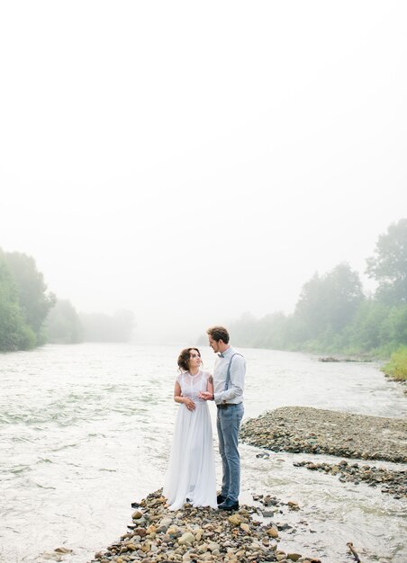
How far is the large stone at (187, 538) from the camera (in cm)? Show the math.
Edge pixels: (178, 539), (195, 539)
Actual span ~ 29.0 cm
Span in the image = 195 - 178 = 17 px
Focal length ~ 480 px
Depth = focal length * actual span / span in the image = 480 * 29.0 / 17 = 818.8 cm
